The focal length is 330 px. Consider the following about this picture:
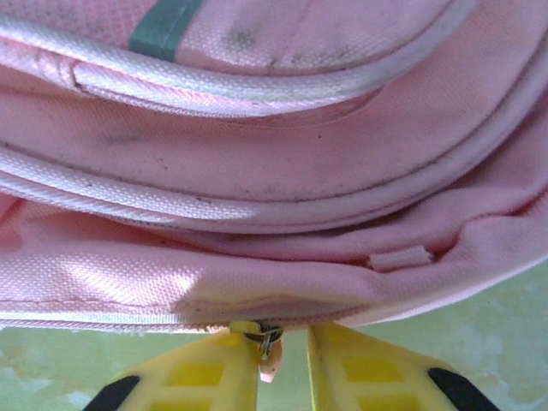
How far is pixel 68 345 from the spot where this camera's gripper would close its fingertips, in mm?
102

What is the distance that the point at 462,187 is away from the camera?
0.086 m

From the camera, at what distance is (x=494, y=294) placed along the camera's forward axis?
13.9 centimetres

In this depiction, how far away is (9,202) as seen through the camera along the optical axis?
3.13 inches

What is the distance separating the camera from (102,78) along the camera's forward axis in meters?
0.063

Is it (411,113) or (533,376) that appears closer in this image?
(411,113)

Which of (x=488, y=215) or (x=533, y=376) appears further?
(x=533, y=376)

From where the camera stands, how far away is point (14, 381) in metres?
0.134

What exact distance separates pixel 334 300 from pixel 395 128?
0.044m

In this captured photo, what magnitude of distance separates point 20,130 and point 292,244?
0.064 meters

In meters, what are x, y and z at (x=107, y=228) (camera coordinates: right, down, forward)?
(-0.041, 0.005, 0.081)

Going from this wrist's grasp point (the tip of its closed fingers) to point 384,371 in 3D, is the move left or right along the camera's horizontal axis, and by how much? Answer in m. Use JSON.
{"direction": "right", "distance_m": 0.021}

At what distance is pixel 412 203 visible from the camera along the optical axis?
3.36 inches

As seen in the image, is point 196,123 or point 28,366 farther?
point 28,366

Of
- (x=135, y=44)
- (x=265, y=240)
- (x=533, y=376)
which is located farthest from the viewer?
(x=533, y=376)

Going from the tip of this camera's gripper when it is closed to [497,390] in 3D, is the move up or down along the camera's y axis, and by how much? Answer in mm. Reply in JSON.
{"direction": "down", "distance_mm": 36}

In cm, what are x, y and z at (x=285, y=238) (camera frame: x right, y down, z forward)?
(0.2, 0.8, 8.2)

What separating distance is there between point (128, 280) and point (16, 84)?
4.7 cm

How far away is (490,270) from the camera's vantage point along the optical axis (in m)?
0.080

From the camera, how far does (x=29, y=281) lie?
7.6 cm

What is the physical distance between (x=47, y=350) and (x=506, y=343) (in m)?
0.189

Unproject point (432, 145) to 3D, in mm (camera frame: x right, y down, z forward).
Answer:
(38, -15, 80)

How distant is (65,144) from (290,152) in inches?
1.92

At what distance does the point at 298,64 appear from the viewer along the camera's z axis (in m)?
0.064

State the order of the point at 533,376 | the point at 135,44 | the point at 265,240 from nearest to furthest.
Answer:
the point at 135,44, the point at 265,240, the point at 533,376

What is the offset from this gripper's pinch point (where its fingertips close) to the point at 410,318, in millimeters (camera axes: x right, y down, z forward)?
(54, 10, 45)
